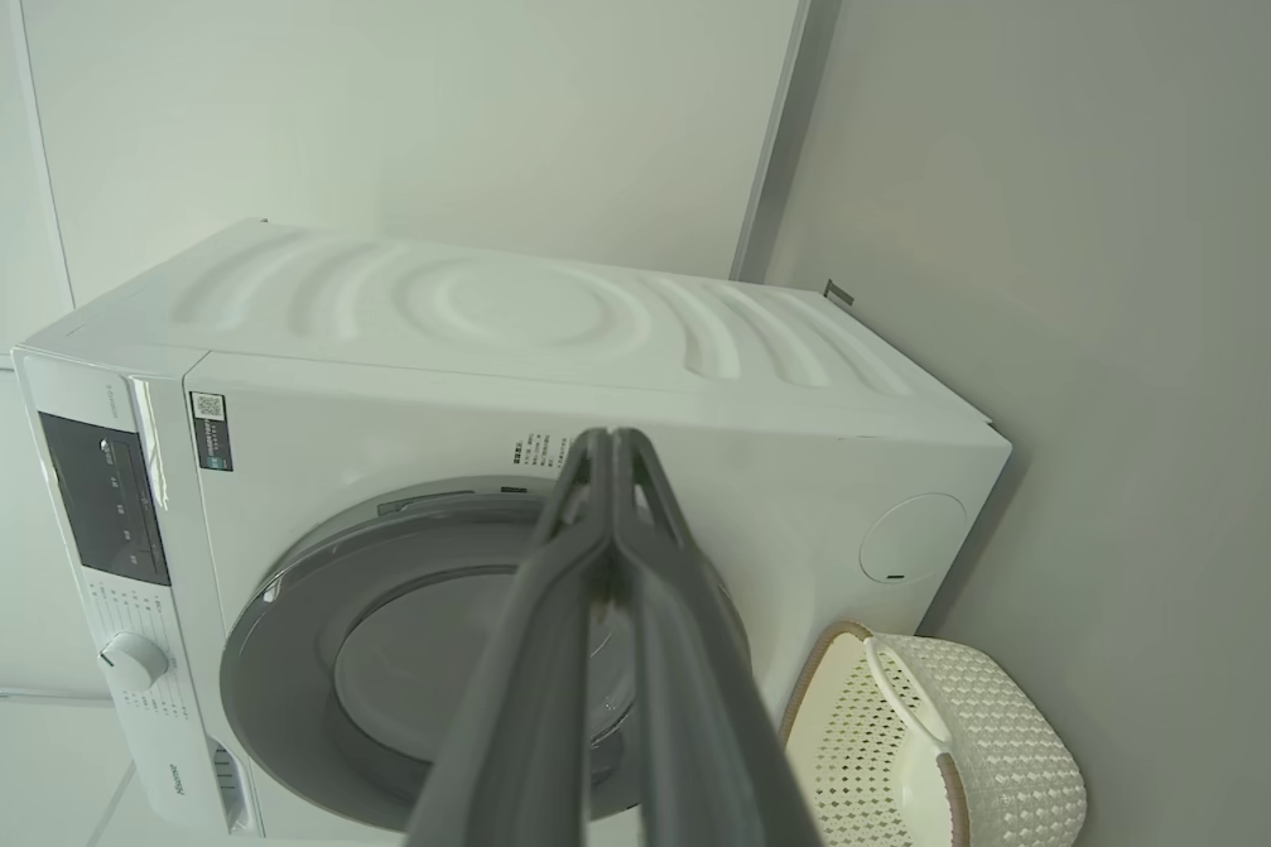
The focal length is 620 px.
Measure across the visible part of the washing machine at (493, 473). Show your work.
Actual size ≈ 86.5 cm
Edge pixels: (85, 610), (884, 343)
Apparent size = sqrt((884 - 85)^2 + (610 - 343)^2) = 842 px
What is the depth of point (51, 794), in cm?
115.2
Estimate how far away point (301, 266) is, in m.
0.642
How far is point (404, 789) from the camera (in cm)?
65.4
